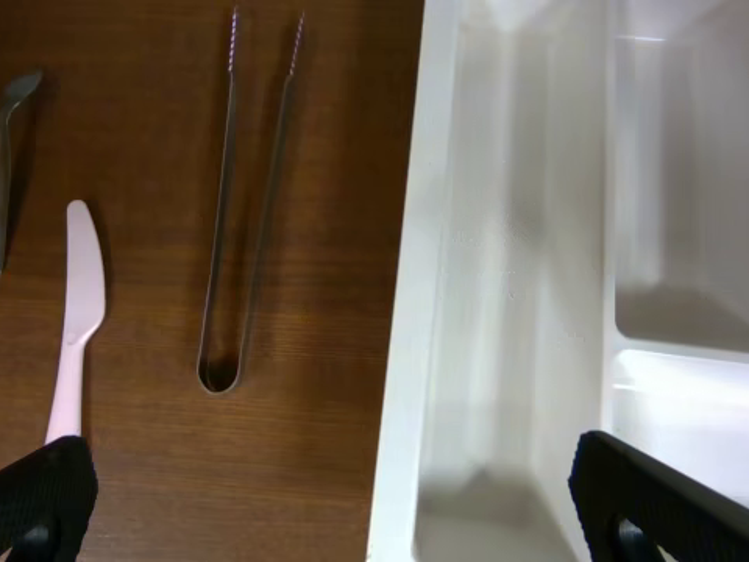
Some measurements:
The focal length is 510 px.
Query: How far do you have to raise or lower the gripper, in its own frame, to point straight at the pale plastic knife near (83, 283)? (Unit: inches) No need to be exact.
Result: down: 2
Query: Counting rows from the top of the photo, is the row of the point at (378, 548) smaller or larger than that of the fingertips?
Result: larger
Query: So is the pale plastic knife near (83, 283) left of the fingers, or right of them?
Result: left
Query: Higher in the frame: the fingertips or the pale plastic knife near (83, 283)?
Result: the pale plastic knife near (83, 283)
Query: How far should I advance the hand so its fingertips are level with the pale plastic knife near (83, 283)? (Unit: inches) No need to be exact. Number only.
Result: 7
